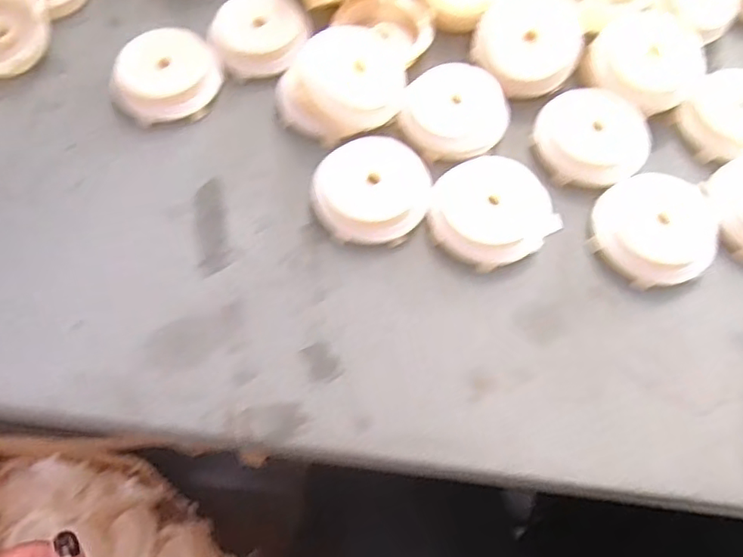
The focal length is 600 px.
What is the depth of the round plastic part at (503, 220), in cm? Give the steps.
Endpoints: (433, 240), (544, 185)
Real size ≈ 6.3 cm
Apparent size = √((544 − 433)² + (240 − 185)²) = 124 px
Distance = focal length × real size ÷ apparent size = 600 × 6.3 ÷ 124 = 30.5 cm
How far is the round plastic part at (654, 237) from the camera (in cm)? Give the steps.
Endpoints: (589, 229), (719, 229)
Real size ≈ 6.6 cm
Apparent size = 719 − 589 = 130 px
Distance = focal length × real size ÷ apparent size = 600 × 6.6 ÷ 130 = 30.5 cm
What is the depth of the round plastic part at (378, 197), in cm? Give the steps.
Endpoints: (309, 190), (430, 190)
Real size ≈ 6.2 cm
Apparent size = 430 − 309 = 121 px
Distance = focal length × real size ÷ apparent size = 600 × 6.2 ÷ 121 = 30.7 cm
